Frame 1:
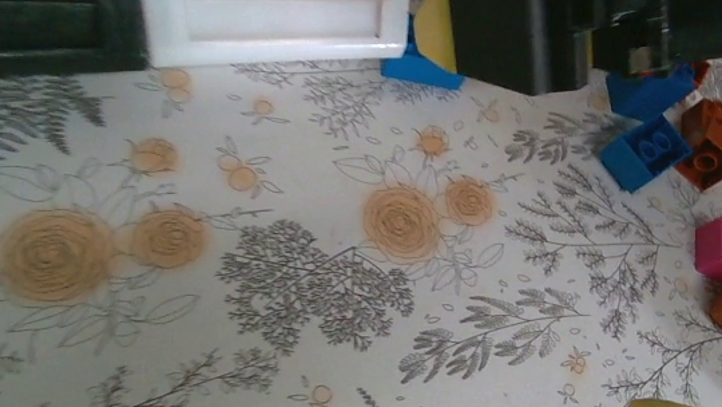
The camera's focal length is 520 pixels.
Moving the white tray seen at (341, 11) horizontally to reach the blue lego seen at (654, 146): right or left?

Right

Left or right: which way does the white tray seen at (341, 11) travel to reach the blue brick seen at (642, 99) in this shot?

Right

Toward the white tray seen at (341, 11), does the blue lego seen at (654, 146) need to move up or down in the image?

Up

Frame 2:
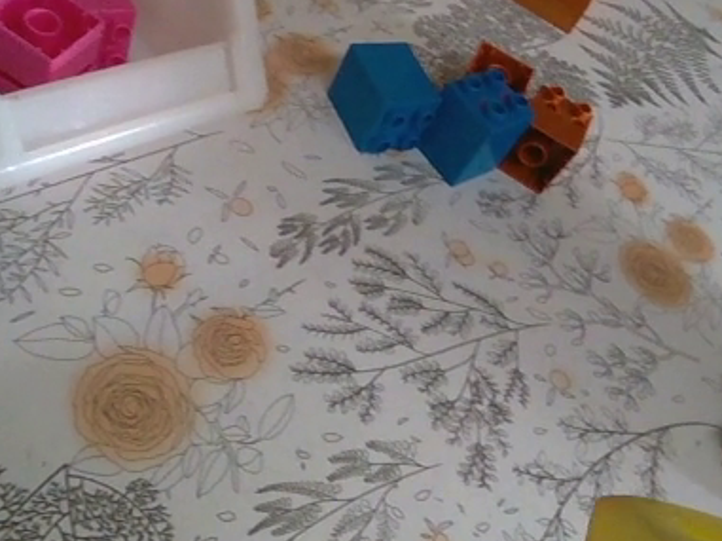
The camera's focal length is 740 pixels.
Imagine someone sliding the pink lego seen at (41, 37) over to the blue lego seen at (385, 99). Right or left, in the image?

Right

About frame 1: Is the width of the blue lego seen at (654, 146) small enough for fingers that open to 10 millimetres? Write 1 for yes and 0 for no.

0

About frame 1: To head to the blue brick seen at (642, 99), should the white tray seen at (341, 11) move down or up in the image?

Down

